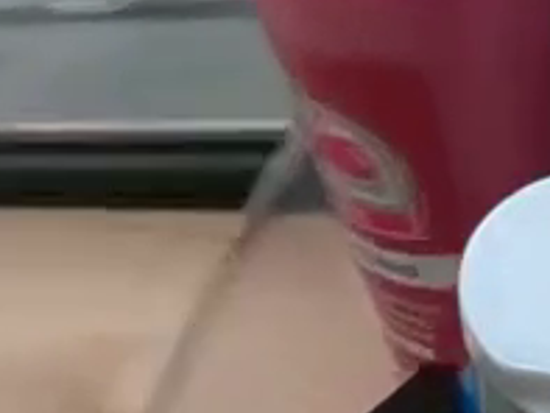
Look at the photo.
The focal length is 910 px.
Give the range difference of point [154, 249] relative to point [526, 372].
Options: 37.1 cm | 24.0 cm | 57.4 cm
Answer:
24.0 cm
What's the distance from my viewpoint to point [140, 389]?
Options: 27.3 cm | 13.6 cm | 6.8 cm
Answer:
27.3 cm
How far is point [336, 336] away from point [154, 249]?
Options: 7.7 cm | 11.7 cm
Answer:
7.7 cm
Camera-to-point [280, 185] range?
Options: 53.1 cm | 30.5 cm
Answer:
30.5 cm
